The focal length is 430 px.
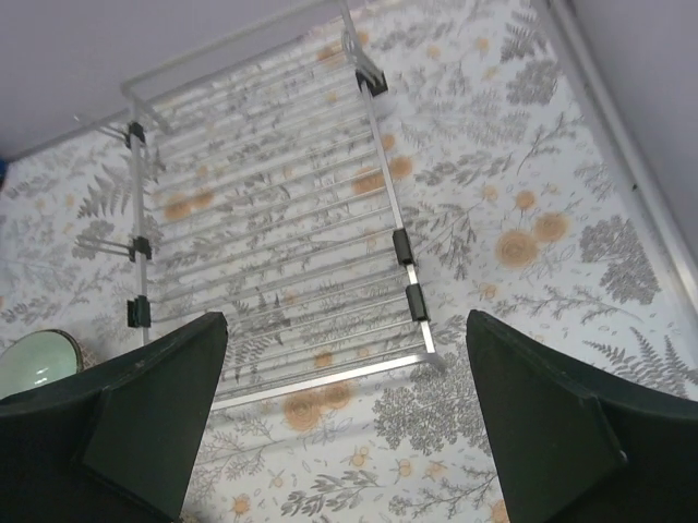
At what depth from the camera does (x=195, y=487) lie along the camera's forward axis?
0.465 meters

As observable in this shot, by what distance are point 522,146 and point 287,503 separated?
0.452m

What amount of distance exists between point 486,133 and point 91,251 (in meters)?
0.543

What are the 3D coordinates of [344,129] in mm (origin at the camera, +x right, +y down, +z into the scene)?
(-7, -171, 533)

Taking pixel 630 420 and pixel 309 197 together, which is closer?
pixel 630 420

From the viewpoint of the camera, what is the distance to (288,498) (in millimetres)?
435

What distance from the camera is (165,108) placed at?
2.051ft

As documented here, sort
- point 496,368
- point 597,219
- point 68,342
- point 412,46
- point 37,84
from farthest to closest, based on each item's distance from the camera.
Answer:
point 37,84, point 412,46, point 68,342, point 597,219, point 496,368

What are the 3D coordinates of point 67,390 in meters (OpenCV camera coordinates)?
(-0.053, 0.023, 0.080)

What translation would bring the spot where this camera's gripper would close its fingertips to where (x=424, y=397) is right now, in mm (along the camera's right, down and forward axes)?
(76, 111, 277)

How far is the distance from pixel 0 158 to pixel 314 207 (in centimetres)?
55.7

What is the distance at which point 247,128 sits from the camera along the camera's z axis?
1.885ft

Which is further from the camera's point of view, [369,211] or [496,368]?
[369,211]

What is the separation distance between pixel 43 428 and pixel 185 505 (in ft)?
1.590

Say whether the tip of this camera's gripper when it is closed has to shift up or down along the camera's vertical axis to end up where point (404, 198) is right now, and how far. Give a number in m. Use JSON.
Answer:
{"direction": "up", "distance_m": 0.096}

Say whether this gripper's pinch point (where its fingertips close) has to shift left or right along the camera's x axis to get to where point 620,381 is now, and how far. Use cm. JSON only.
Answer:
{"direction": "right", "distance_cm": 5.6}

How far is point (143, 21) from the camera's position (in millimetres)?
533

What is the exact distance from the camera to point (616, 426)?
6.5 cm

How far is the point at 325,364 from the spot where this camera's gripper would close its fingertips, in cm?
32.5

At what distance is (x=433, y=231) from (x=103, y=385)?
41.4 cm

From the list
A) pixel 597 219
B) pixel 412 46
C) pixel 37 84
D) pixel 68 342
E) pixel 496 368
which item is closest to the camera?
pixel 496 368

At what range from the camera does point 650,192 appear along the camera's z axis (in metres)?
0.428

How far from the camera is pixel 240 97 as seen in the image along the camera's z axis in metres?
0.592

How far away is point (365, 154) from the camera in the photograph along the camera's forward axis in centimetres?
51.5

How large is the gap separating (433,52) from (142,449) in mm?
552

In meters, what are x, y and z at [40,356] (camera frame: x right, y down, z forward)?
(-0.363, 0.107, 0.499)
